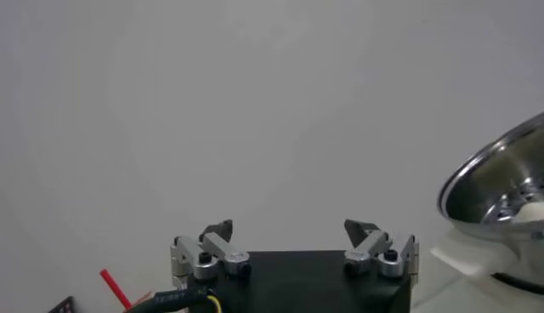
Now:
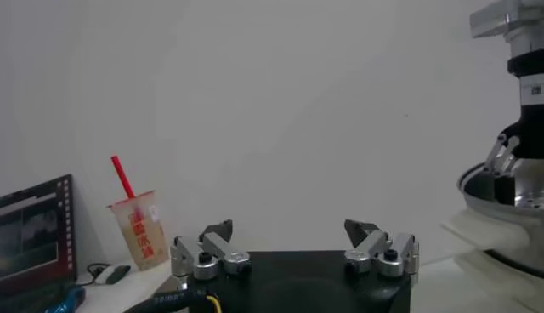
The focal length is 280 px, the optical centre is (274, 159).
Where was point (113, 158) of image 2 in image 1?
[103, 272]
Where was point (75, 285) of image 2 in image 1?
out of view
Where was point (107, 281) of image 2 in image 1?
out of view
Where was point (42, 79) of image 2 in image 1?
[26, 210]
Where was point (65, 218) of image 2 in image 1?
out of view
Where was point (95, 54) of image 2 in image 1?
[70, 172]
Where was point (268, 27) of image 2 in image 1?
[219, 100]
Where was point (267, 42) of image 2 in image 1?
[222, 114]
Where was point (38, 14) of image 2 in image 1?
[13, 153]
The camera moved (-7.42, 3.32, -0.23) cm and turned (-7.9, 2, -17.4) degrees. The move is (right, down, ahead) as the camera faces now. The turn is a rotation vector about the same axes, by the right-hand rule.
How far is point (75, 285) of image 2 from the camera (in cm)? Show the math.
In image 1: out of view, so can't triangulate
Estimated depth ≈ 58.9 cm
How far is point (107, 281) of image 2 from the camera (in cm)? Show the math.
In image 1: out of view, so can't triangulate
Estimated depth ≈ 52.2 cm
